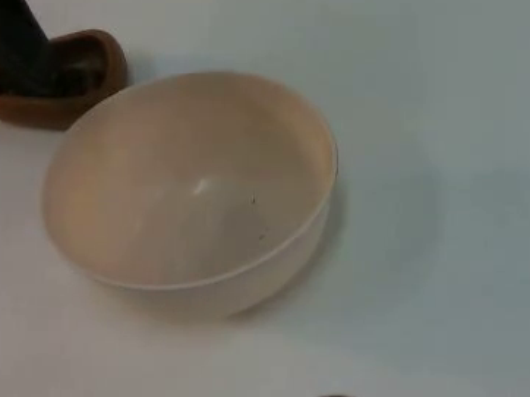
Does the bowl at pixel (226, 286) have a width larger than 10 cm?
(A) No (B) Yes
B
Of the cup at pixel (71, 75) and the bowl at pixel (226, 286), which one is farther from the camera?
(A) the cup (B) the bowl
A
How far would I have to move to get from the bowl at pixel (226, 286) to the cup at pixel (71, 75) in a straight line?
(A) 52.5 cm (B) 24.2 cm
B
